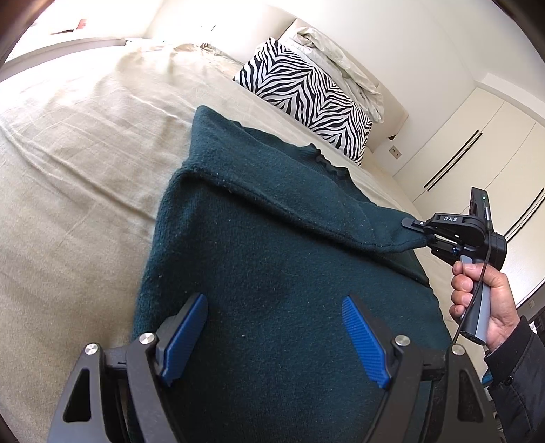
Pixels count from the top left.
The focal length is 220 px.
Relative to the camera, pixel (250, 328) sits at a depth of thirteen centimetres.
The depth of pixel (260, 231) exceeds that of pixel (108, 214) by eight centimetres.
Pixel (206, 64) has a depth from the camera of fifty-six centimetres.
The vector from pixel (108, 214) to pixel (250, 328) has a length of twelve centimetres.
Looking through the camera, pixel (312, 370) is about thirteen centimetres away.
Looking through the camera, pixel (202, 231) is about fifteen centimetres away.
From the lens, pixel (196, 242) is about fourteen centimetres away.
